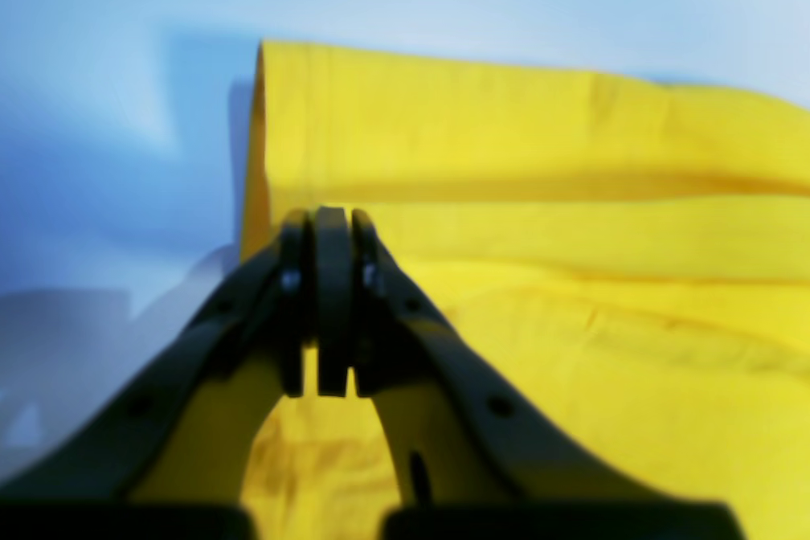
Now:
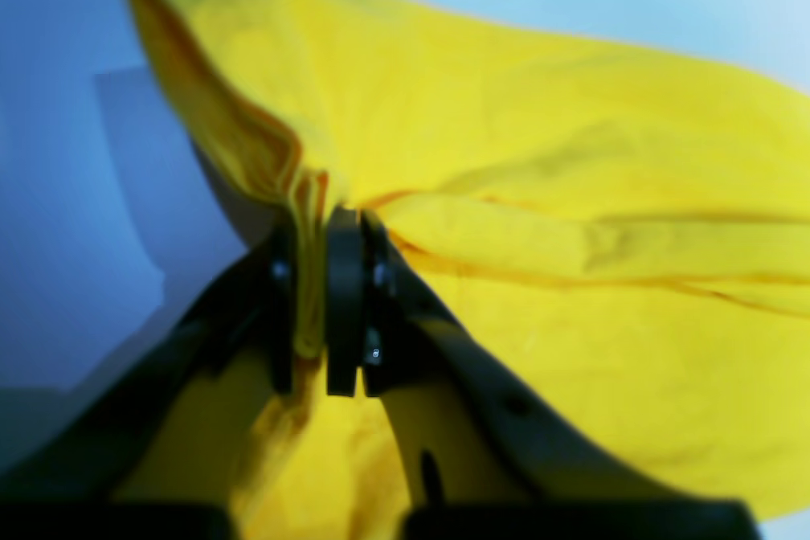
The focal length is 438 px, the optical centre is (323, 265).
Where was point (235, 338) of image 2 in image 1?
on the gripper
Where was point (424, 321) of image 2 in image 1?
on the gripper
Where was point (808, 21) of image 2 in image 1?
out of view
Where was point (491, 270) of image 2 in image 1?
hidden
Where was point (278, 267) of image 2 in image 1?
on the gripper
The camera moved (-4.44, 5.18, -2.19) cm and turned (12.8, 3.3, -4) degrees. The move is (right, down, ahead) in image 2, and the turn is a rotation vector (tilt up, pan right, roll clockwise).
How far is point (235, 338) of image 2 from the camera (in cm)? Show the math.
In image 1: it moves with the camera, so can't triangulate
Depth by eye ≈ 7.8 cm
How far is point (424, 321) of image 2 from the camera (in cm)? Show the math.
In image 1: it moves with the camera, so can't triangulate
Depth by eye ≈ 8.0 cm
